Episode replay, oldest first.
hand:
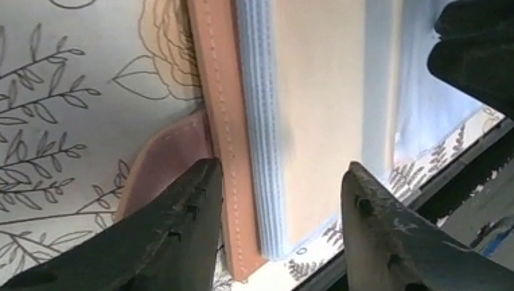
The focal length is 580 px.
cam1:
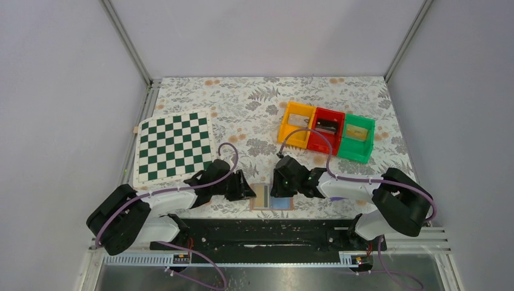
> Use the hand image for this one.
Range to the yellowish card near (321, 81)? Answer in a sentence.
That's 0.161 meters.
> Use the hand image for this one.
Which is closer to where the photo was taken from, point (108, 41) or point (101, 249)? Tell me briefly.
point (101, 249)
